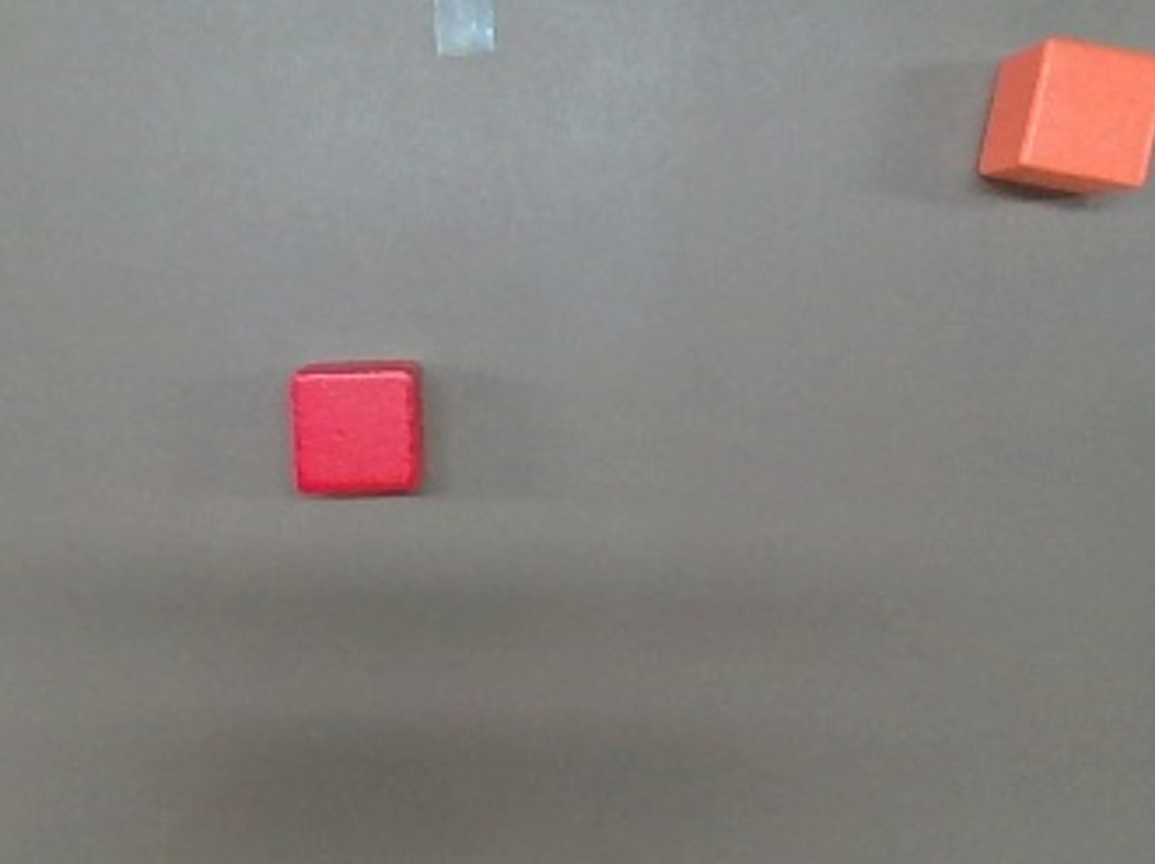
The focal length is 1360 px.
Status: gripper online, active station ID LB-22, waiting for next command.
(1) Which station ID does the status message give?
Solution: Station LB-22
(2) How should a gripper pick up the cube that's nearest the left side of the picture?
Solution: Close the jaws gently on two opposite sides of it and lift straight up.
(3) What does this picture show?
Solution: Two brightly coloured blocks rest on a plain grey surface, with a small shiny, pale strip at the top edge.
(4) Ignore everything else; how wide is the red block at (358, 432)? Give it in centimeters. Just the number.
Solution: 5.3
